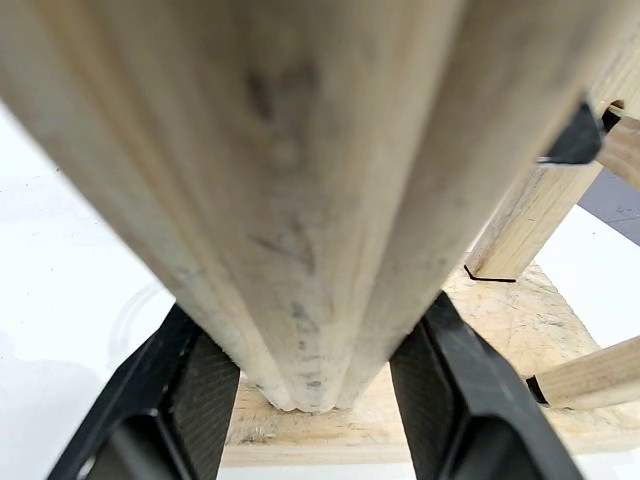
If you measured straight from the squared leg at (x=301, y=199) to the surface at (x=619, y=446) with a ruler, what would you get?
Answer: 19.0 cm.
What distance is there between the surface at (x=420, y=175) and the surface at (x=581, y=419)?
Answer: 16.7 cm.
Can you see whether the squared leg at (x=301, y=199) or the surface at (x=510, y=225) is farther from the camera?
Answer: The surface at (x=510, y=225).
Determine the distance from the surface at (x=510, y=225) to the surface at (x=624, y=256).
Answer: 17.7 cm.
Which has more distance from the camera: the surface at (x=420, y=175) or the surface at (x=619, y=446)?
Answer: The surface at (x=619, y=446).
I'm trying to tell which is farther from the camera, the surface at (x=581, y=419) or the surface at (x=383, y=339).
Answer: The surface at (x=581, y=419).
